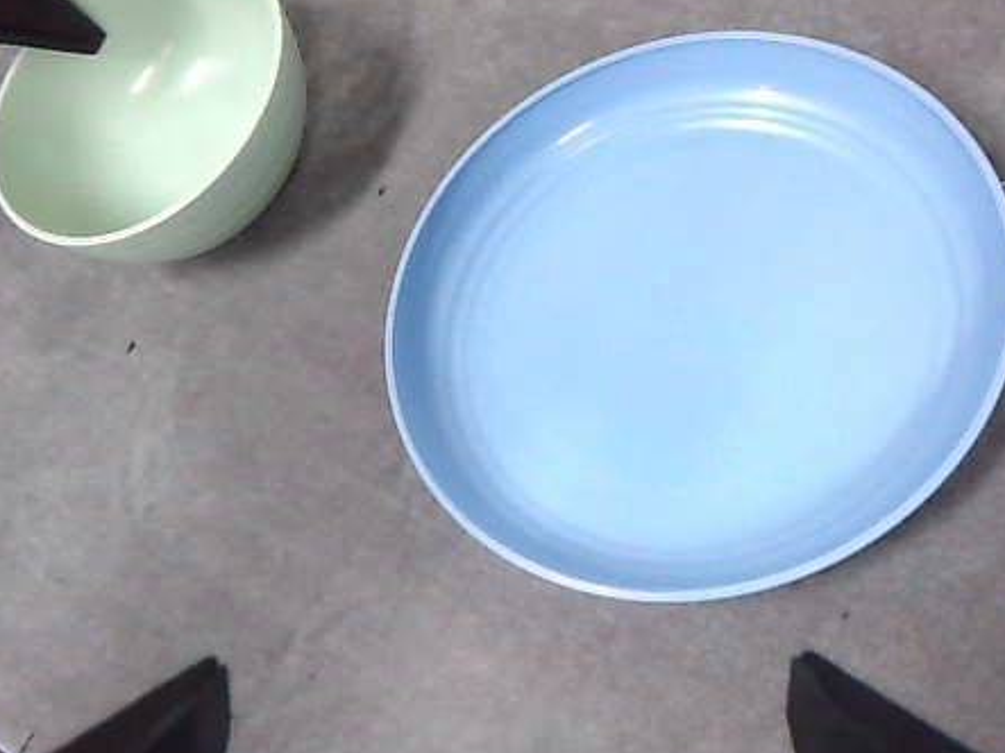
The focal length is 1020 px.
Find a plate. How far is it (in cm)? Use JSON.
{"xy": [704, 311], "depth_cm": 34.6}
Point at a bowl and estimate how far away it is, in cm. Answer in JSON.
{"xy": [148, 105], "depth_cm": 45.4}
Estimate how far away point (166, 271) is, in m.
0.434
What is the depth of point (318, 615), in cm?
35.5
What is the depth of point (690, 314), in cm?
34.7
